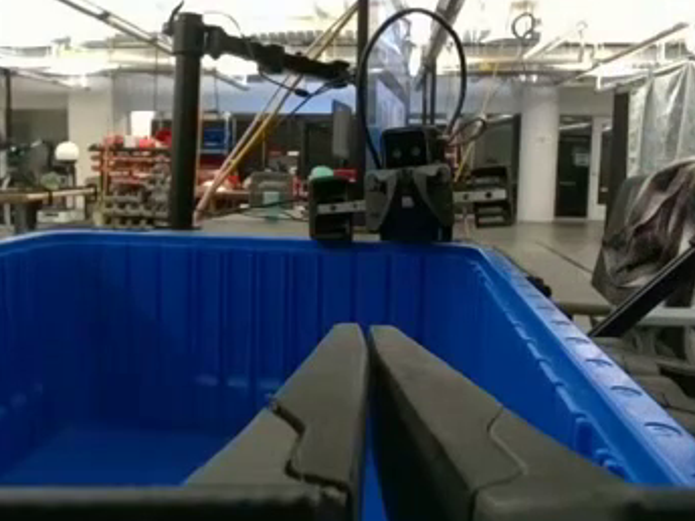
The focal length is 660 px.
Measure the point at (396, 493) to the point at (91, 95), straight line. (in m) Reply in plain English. I'd say 5.41 meters.
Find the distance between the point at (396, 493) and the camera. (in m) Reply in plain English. It's about 0.09 meters away.
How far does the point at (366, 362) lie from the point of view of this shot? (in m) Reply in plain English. Close to 0.09 meters.
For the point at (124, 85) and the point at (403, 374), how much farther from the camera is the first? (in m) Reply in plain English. That's about 4.87 meters.
